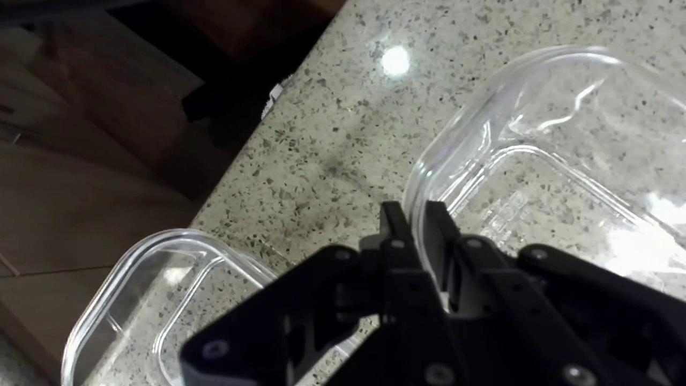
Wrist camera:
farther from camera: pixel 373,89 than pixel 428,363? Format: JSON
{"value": true}
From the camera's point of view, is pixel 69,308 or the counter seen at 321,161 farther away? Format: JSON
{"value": "pixel 69,308"}
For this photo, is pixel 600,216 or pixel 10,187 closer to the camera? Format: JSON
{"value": "pixel 600,216"}
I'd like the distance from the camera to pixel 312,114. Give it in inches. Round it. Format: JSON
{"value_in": 10}
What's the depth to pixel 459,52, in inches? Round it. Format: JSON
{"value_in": 10}
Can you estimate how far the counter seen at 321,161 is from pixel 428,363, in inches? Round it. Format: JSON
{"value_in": 8}
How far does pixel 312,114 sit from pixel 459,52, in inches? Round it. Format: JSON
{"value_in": 4}
